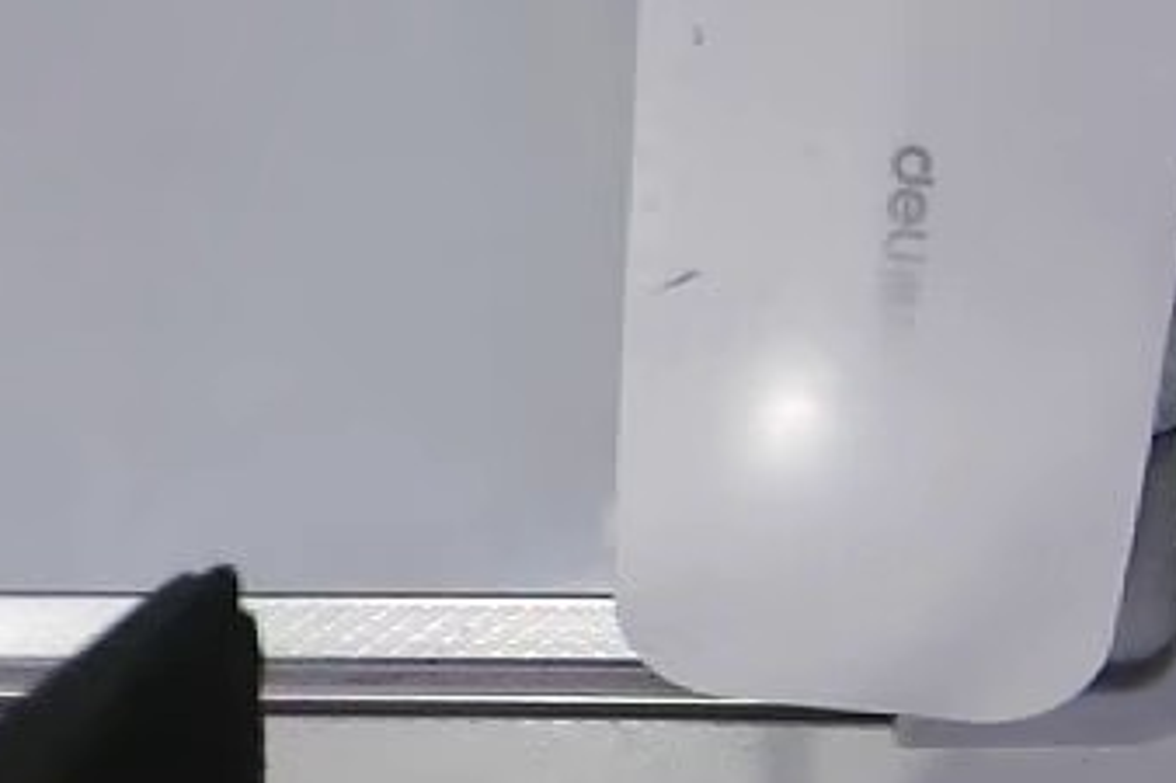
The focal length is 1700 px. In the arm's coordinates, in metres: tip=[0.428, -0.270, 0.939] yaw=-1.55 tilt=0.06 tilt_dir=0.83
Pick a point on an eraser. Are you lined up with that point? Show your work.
Eraser: at (920, 154)
Going straight down, the gripper lands at: (758, 268)
Gap right in the image ≈ 0.018 m
Gap up in the image ≈ 0.013 m
Image right, in the arm's axes = (cos(yaw), sin(yaw)) = (cos(-1.55), sin(-1.55)) = (0.021, -1.000)
Image up, in the arm's axes = (-sin(yaw), cos(yaw)) = (1.000, 0.021)
Move = gap right × image right + gap up × image up = 0.018 × (0.021, -1.000) + 0.013 × (1.000, 0.021) = (0.013, -0.018) m
Target = tip + move = (0.428, -0.270) + (0.013, -0.018) = (0.441, -0.288) m
Distance to move = √(0.013² + (-0.018)²) = 0.022 m
Lined up (within 0.02 m)? 0.022 ≥ 0.02, so no
